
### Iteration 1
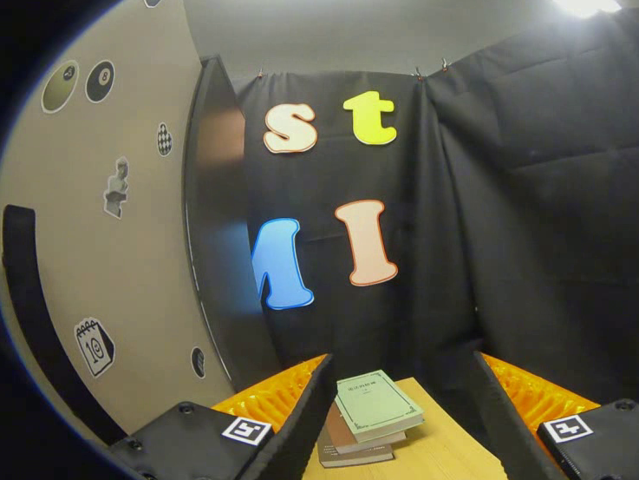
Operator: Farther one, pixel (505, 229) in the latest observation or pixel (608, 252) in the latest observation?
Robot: Probably pixel (505, 229) in the latest observation.
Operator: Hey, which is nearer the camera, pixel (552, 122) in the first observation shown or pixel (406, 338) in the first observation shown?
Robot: Pixel (552, 122) in the first observation shown, I think.

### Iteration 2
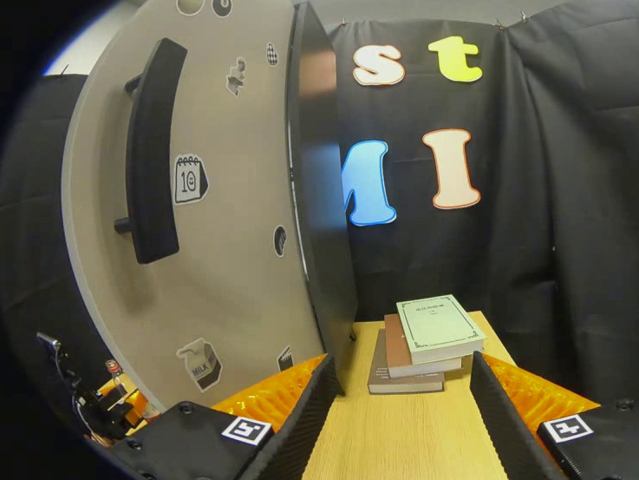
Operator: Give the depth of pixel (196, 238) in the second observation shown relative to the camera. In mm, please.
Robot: Estimated at 214 millimetres.
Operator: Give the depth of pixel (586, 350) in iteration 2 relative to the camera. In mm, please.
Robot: 449 millimetres.

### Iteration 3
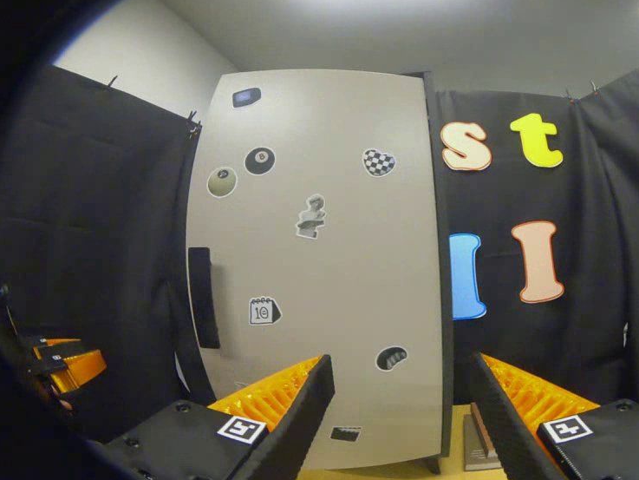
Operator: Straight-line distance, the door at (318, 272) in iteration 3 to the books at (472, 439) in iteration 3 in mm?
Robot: That's roughly 584 millimetres.
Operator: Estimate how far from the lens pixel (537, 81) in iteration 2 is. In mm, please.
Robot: Around 547 millimetres.
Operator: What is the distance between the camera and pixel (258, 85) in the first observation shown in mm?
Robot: It's 913 millimetres away.
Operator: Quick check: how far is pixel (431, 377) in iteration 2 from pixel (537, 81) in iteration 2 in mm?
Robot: Around 1035 millimetres.
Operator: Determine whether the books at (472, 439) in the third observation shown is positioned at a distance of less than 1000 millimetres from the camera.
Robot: yes
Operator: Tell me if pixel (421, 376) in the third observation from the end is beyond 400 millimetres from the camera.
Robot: yes
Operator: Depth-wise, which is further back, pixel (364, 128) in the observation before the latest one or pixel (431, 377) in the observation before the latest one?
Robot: Farther: pixel (364, 128) in the observation before the latest one
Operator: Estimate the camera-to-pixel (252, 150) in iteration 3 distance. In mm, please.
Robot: Estimated at 391 millimetres.
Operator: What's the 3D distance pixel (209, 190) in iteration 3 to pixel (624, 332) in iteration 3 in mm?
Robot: Approximately 1139 millimetres.
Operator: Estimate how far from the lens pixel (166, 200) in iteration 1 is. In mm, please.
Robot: The camera is 311 millimetres from pixel (166, 200) in iteration 1.
